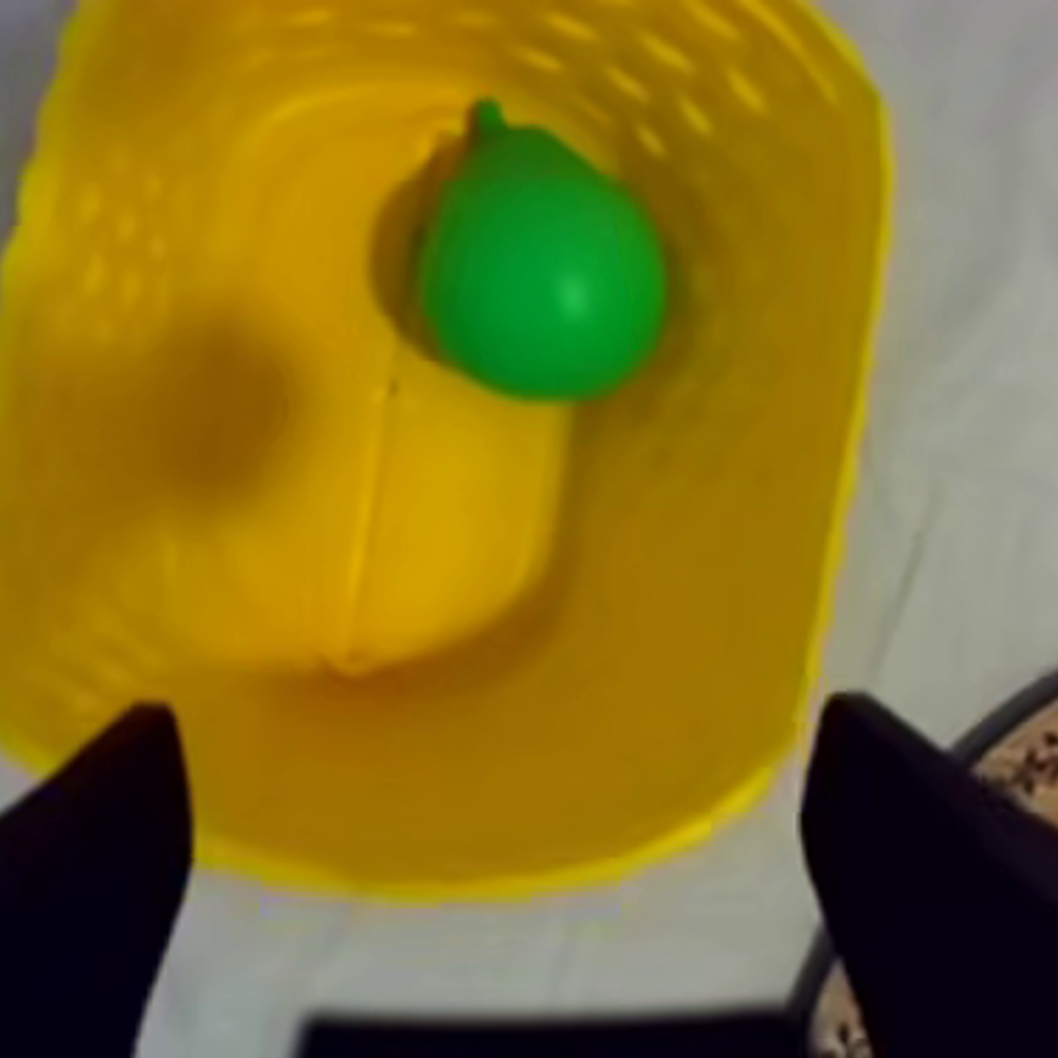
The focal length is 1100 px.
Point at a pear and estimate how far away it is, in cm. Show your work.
Position in the image: (540, 263)
Edges: (433, 220), (661, 317)
Size in the image = √((661 − 433)² + (317 − 220)²) = 248 px
True size ≈ 6.4 cm
Distance from the camera = focal length × true size / size in the image = 1100 × 6.4 / 248 = 28.4 cm
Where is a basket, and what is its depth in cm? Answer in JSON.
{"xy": [102, 424], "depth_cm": 26.7}
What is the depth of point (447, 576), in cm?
32.9
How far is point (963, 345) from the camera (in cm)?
35.6
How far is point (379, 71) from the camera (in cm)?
29.4
